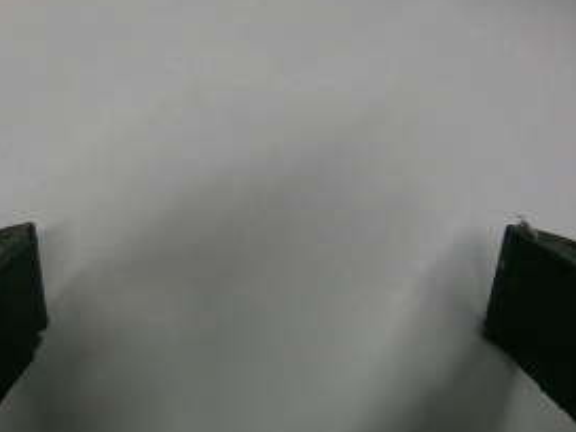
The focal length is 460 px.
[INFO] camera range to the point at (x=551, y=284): 82 millimetres.
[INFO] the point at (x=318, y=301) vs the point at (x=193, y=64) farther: The point at (x=193, y=64).
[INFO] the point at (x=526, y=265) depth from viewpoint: 87 millimetres.
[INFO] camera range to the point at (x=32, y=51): 127 millimetres.
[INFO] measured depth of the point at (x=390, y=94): 136 millimetres.
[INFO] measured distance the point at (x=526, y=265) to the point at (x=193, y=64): 98 millimetres.
